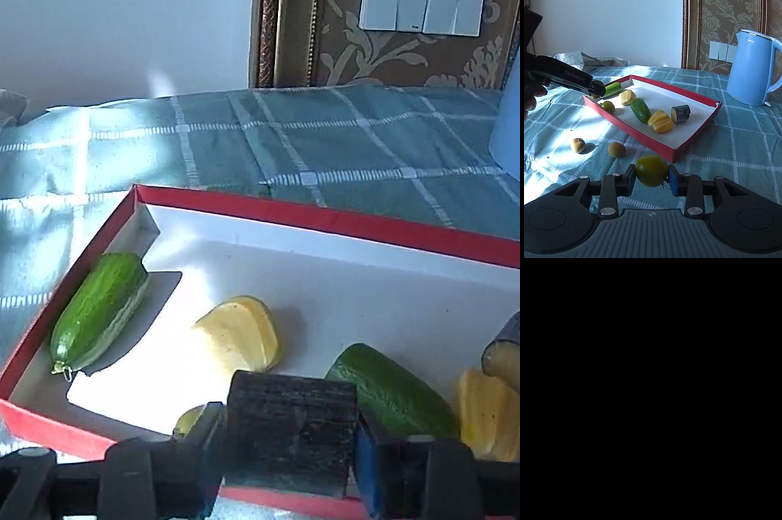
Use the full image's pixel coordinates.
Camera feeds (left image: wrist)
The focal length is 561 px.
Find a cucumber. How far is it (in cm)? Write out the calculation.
Position in the image: (99, 309)
Endpoints: (71, 297), (121, 331)
Apparent size = sqrt((121 - 71)^2 + (331 - 297)^2) = 60 px
Physical size: about 3.2 cm
Depth = focal length * physical size / apparent size = 561 * 3.2 / 60 = 29.9 cm
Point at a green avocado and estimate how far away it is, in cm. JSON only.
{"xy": [400, 402], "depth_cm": 24.8}
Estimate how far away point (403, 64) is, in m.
0.673
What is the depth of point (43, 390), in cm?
26.0
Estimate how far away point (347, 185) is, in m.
0.439
